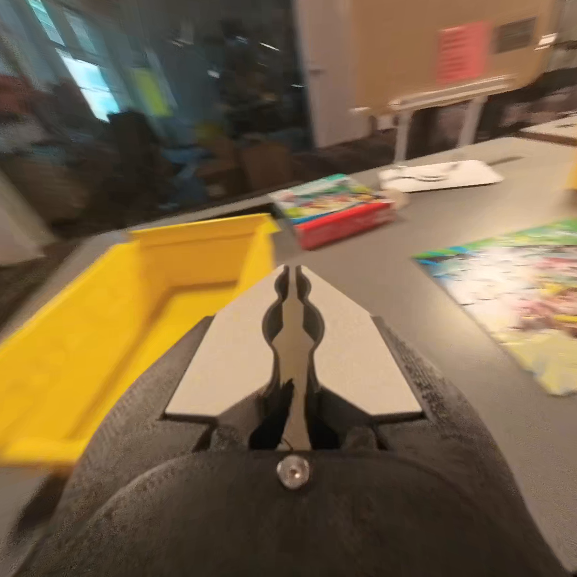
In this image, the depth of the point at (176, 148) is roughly 365 centimetres.
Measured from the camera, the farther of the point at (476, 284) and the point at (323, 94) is the point at (323, 94).
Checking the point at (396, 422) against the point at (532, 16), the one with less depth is the point at (396, 422).
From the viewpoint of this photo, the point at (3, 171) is 272 centimetres away.
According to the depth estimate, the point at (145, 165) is 347 centimetres from the camera.
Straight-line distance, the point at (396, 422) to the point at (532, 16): 76 centimetres.
